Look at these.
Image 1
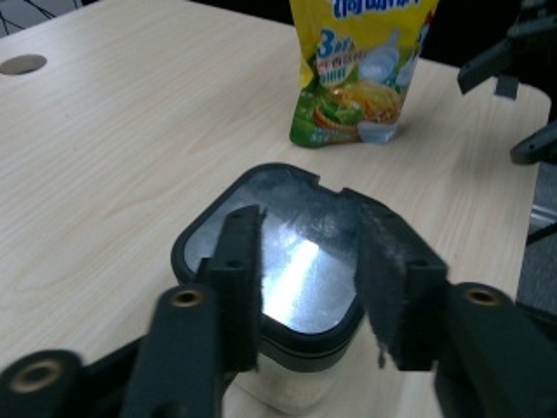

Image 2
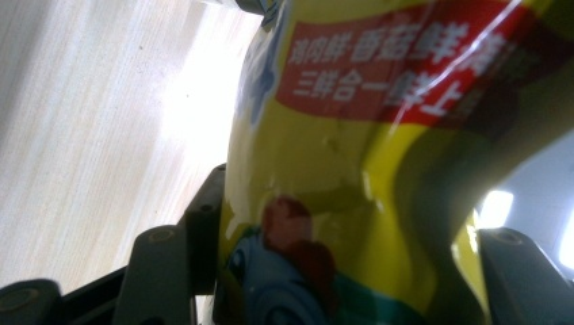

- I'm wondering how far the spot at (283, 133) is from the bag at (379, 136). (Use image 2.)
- 19 millimetres
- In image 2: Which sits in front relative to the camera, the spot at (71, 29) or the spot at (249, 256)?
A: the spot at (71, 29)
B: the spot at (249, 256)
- B
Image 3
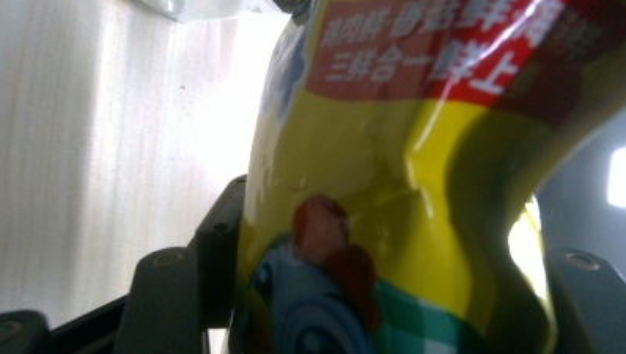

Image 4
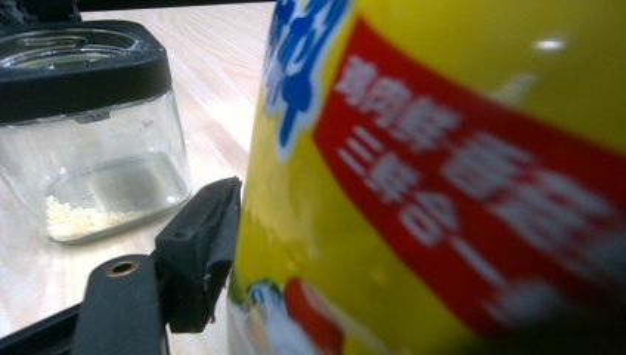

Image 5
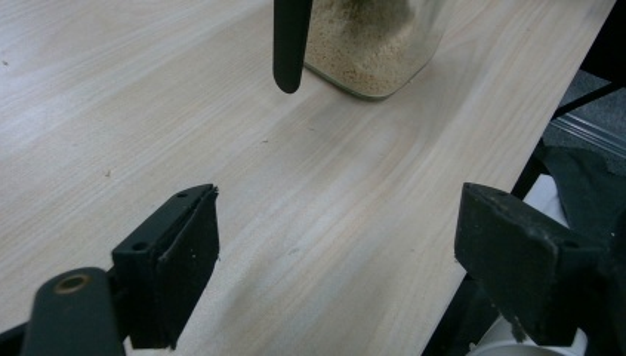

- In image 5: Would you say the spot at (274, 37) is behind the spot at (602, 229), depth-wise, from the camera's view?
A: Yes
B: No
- B
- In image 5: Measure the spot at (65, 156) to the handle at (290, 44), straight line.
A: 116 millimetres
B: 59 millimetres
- A
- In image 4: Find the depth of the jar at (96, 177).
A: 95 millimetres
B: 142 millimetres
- B
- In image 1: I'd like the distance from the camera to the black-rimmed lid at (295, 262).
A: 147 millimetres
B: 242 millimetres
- A
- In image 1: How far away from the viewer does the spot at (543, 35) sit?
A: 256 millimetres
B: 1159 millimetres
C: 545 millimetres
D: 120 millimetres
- A
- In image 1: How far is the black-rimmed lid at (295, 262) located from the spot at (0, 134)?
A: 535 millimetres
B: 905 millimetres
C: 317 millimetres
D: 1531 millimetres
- C
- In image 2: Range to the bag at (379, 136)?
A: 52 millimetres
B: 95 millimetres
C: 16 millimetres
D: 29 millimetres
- A
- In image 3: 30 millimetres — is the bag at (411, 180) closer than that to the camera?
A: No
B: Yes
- A
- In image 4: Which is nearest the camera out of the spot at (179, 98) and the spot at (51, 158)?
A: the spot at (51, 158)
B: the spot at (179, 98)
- A
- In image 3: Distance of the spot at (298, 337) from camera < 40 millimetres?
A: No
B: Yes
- A
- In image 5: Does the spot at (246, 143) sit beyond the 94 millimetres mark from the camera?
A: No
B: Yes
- B
